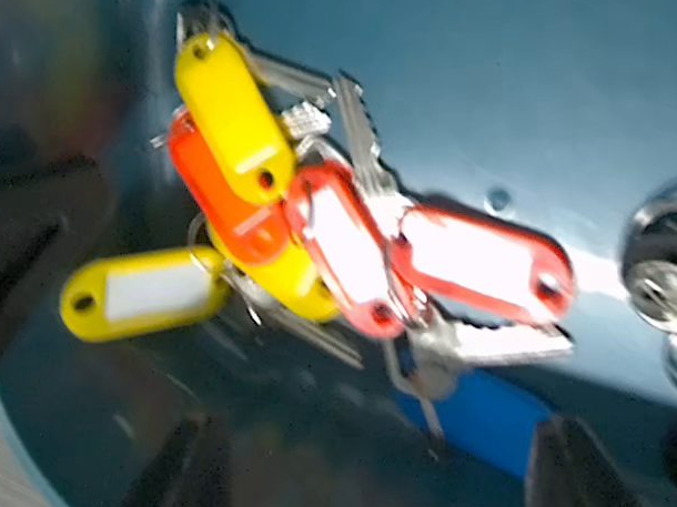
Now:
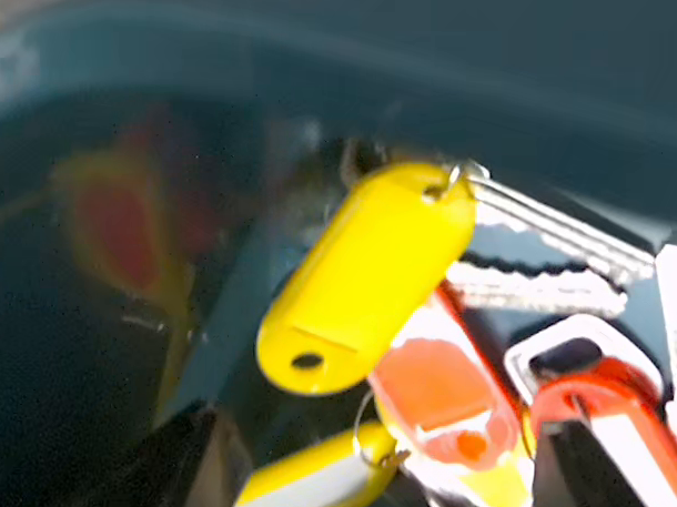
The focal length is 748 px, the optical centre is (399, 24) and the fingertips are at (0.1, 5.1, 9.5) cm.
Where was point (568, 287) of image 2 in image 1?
[300, 117]
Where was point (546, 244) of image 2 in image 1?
[286, 91]
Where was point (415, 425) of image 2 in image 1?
[229, 235]
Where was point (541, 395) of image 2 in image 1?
[291, 187]
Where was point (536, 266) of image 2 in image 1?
[283, 107]
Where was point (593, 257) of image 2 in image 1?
[307, 95]
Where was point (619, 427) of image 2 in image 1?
[328, 198]
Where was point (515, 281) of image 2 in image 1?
[273, 114]
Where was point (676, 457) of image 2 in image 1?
[366, 220]
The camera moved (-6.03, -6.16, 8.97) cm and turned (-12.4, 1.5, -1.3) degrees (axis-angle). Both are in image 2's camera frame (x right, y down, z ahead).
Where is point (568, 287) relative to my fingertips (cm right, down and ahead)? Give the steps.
Same point in image 1: (300, 117)
Lens distortion: small
Without the rotation = (300, 117) rotated by (12.4, -1.5, 1.3) degrees = (280, -48)
Parallax in y = -48 - 287 = -335 px
Pixels from centre = -48 - 24 = -72 px
Depth = (focal length * move down - pixels from centre * move ahead) / parallax = (748 * (-6.16) - (-72) * 8.97) / (-335) = (-4607.68 - (-645.84)) / (-335) = -3961.84 / (-335) = 11.8 cm
Right of the camera ≈ 2.7 cm
Down from the camera ≈ 3.9 cm
Offset = (right, down, depth) - fingertips = (2.7, 3.9, 11.8) - (0.1, 5.1, 9.5) = (2.6, -1.2, 2.3) cm
Between the fingers? no
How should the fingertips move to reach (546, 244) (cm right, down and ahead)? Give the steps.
Same point in image 1: (286, 91)
Lens distortion: small
Without the rotation = (286, 91) rotated by (12.4, -1.5, 1.3) degrees = (266, -74)
Parallax in y = -74 - 244 = -318 px
Pixels from centre = -74 - 24 = -98 px
Depth = (focal length * move down - pixels from centre * move ahead) / parallax = (748 * (-6.16) - (-98) * 8.97) / (-318) = (-4607.68 - (-879.06)) / (-318) = -3728.62 / (-318) = 11.7 cm
Right of the camera ≈ 2.3 cm
Down from the camera ≈ 3.2 cm
Offset = (right, down, depth) - fingertips = (2.3, 3.2, 11.7) - (0.1, 5.1, 9.5) = (2.2, -1.9, 2.2) cm
Between the fingers? no
